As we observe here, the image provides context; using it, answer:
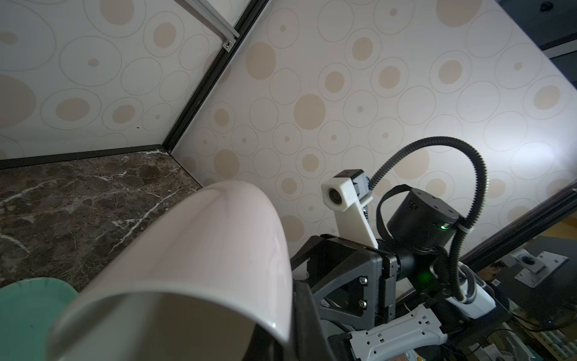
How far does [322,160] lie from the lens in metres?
0.694

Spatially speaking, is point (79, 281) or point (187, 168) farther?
point (187, 168)

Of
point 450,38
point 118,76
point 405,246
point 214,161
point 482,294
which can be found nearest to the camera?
point 405,246

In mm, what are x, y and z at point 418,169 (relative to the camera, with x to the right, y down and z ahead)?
(421, -32, 641)

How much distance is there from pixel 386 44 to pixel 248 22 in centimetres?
41.3

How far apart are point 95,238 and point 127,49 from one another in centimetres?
37.0

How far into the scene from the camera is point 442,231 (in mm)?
235

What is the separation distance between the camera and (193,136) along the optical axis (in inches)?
30.22

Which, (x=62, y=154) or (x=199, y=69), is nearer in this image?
(x=62, y=154)

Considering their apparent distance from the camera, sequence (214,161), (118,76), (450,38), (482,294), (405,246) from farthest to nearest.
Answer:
(214,161)
(450,38)
(118,76)
(482,294)
(405,246)

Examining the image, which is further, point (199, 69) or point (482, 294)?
point (199, 69)

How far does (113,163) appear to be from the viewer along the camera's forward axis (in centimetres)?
52.8

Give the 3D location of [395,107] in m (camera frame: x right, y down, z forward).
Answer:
(0.332, -0.207, 0.614)

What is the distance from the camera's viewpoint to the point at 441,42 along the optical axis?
557 mm

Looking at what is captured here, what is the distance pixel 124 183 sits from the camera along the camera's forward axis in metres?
0.511

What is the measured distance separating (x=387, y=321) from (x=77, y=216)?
543 mm

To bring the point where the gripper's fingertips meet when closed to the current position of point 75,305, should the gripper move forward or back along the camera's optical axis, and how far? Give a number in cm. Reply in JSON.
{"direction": "back", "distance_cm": 3.9}

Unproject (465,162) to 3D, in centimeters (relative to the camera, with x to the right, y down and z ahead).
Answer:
(54.4, -5.1, 61.1)

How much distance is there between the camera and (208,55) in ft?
2.052

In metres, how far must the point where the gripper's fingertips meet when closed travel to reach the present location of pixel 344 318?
0.127

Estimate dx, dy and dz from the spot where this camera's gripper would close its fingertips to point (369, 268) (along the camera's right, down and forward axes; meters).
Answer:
(0.081, 0.030, 0.100)

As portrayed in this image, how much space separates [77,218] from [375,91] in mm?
781

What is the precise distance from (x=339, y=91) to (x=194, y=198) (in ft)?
2.086

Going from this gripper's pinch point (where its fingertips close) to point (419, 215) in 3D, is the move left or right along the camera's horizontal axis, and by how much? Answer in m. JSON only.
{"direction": "right", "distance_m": 0.160}

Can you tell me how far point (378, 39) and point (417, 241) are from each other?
57.4cm

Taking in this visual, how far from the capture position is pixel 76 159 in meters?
0.468

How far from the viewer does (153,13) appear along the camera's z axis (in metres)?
0.420
